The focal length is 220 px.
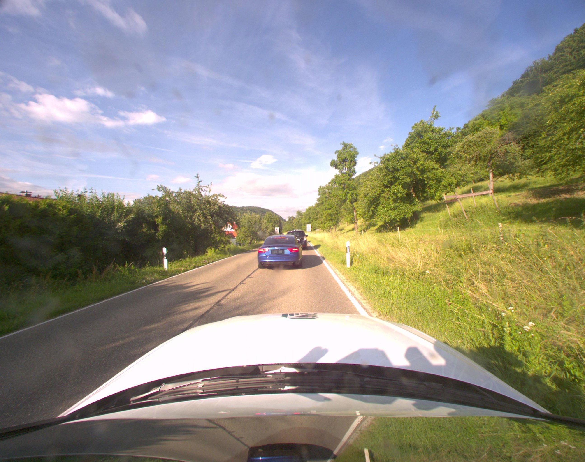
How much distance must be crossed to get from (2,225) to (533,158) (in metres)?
17.1

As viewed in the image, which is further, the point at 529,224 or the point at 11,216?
the point at 529,224

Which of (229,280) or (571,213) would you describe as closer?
(229,280)

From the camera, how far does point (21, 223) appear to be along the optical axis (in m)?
7.21

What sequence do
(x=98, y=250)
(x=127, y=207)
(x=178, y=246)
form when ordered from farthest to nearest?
(x=178, y=246) → (x=127, y=207) → (x=98, y=250)

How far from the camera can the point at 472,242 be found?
577 centimetres

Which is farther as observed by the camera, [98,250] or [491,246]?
[98,250]

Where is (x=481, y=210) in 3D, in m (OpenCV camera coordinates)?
(10.15, -1.03, 12.03)

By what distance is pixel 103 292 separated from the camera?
5.67 metres

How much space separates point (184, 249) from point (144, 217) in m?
2.84

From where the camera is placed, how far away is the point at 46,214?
8.50 m

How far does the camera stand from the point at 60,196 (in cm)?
1008

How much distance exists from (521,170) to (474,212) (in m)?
18.1

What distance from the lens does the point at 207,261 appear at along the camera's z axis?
12.0 meters

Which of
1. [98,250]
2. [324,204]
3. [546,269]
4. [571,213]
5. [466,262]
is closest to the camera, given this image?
[546,269]

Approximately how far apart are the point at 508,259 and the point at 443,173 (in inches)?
553

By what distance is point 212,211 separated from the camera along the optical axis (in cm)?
1999

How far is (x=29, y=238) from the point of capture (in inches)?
303

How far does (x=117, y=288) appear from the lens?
609 centimetres

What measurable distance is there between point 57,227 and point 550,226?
18508mm

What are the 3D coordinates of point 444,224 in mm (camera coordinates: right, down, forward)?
(8567, -305, 12645)

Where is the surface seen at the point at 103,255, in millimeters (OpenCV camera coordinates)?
(-9438, 1267, 10672)

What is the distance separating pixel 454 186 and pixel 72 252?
24.6m
